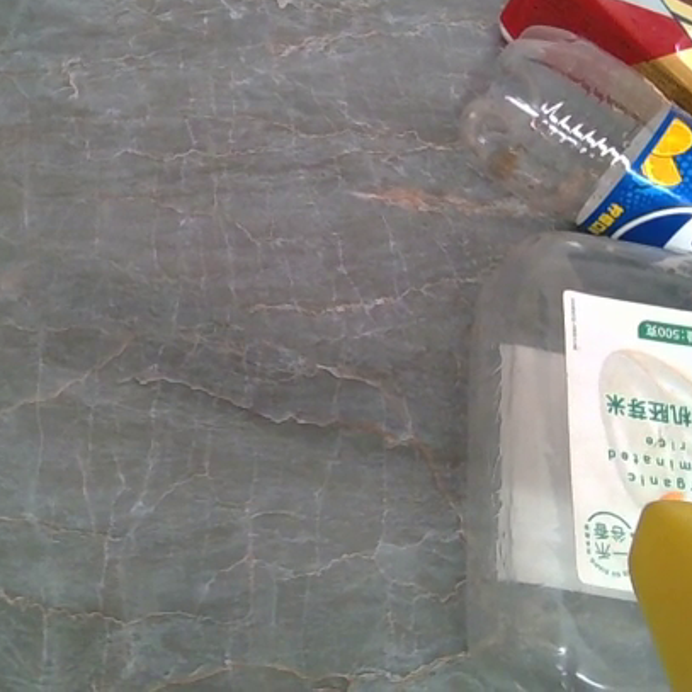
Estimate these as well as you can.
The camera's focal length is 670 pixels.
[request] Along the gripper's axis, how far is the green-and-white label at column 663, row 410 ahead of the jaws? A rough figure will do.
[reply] 0.09 m ahead.
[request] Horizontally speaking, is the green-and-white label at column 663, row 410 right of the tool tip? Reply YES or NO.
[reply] YES
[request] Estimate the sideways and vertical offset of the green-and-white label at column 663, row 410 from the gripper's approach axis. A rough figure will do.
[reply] The gripper should go 0.11 m right and 0.05 m down.
